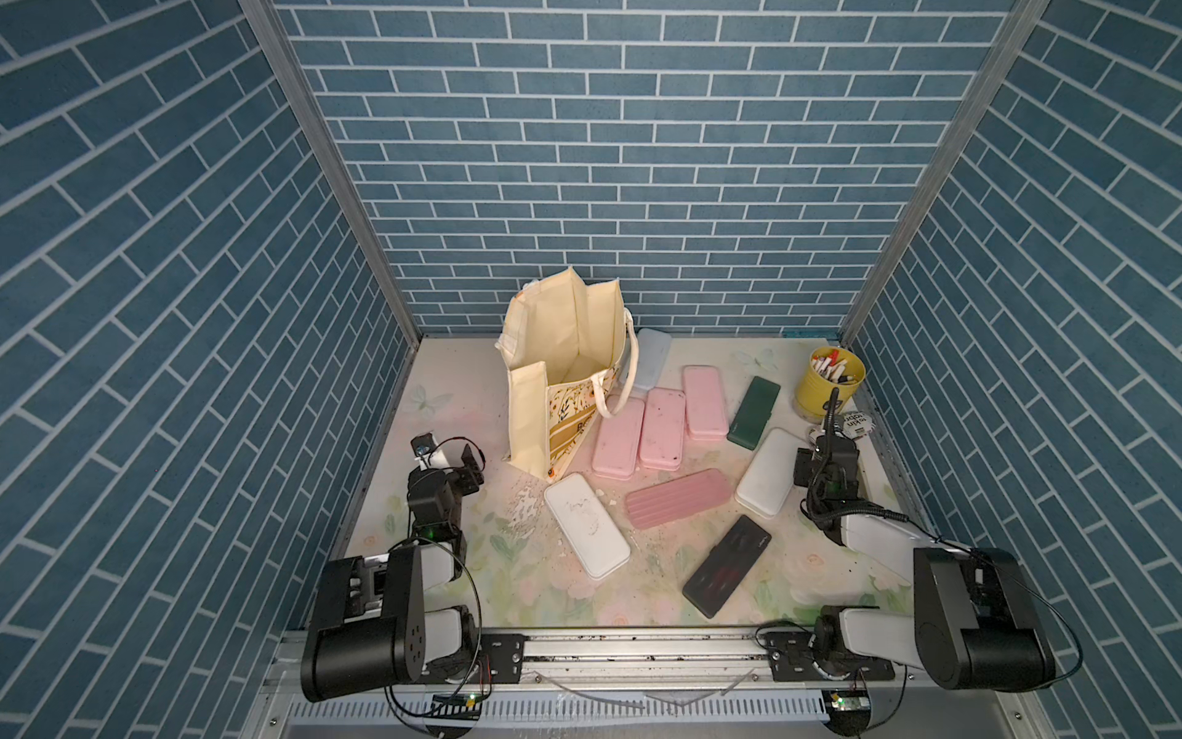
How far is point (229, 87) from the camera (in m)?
0.68
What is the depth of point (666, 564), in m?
0.86
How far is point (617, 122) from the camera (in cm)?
84.6
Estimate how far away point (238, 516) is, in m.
0.68
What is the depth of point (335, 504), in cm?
92.7
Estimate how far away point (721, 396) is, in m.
1.08
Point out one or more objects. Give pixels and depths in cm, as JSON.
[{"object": "rounded pink pouch", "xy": [663, 501], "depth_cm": 92.5}, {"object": "black flat pencil case", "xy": [728, 561], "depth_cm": 84.0}]
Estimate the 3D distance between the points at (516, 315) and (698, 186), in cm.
46.4
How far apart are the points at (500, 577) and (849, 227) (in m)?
1.04
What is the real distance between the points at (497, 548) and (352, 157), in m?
0.82
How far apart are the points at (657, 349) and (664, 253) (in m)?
0.24
